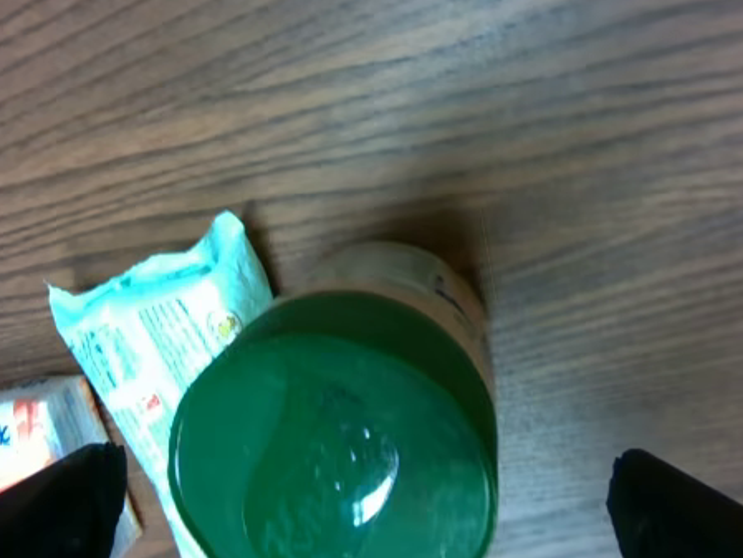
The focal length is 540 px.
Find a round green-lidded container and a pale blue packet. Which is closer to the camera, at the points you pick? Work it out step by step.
Round green-lidded container: at (335, 477), depth ≈ 10.2 cm
Pale blue packet: at (148, 327), depth ≈ 17.0 cm
Comparison: 10.2 < 17.0
Answer: round green-lidded container
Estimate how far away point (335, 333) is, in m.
0.096
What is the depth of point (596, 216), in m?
0.161
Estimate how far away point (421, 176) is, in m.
0.167
